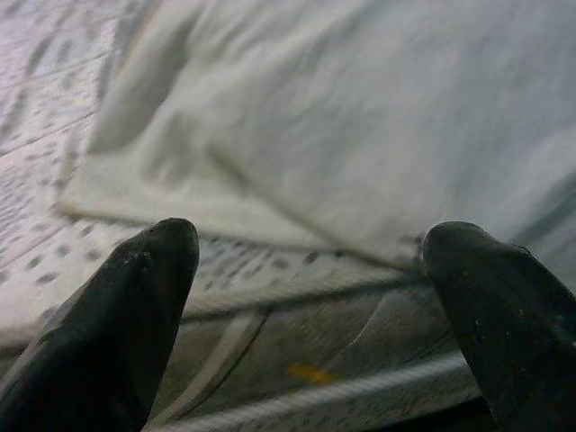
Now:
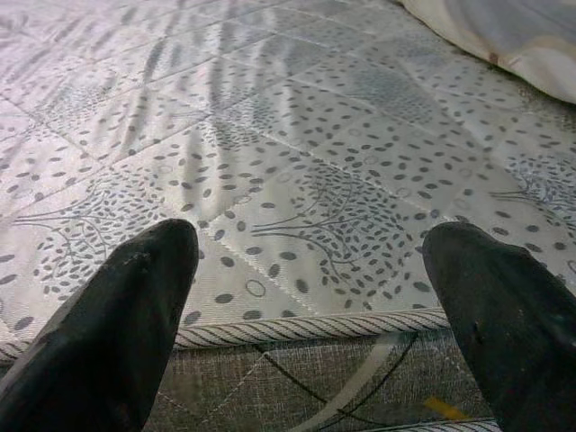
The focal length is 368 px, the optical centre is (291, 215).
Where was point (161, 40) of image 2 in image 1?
[47, 31]
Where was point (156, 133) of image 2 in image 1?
[28, 129]
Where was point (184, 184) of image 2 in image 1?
[53, 180]
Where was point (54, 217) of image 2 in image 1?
out of view
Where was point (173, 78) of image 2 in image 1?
[55, 72]
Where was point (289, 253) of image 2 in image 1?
hidden
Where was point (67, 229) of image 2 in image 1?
out of view
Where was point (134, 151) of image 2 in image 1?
[1, 148]
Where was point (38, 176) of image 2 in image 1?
out of view
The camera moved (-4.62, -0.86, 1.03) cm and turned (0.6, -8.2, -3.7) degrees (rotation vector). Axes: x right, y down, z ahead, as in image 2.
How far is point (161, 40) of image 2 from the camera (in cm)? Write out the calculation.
In image 1: (47, 31)
Lens distortion: small
Corrected for the turn = (47, 31) rotated by (-0.6, 8.2, 3.7) degrees = (128, 37)
Disparity in x = 128 - 161 = -33 px
Pixels from centre = 128 - 291 = -163 px
Depth = (focal length × move right - pixels from centre × move ahead) / disparity = (368 × (-4.62) - (-163) × 1.03) / (-33) = (-1700.16 - (-167.89)) / (-33) = -1532.27 / (-33) = 46.4 cm
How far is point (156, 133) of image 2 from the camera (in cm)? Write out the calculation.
In image 1: (28, 129)
Lens distortion: small
Corrected for the turn = (28, 129) rotated by (-0.6, 8.2, 3.7) degrees = (106, 126)
Disparity in x = 106 - 156 = -50 px
Pixels from centre = 106 - 291 = -185 px
Depth = (focal length × move right - pixels from centre × move ahead) / disparity = (368 × (-4.62) - (-185) × 1.03) / (-50) = (-1700.16 - (-190.55)) / (-50) = -1509.61 / (-50) = 30.2 cm
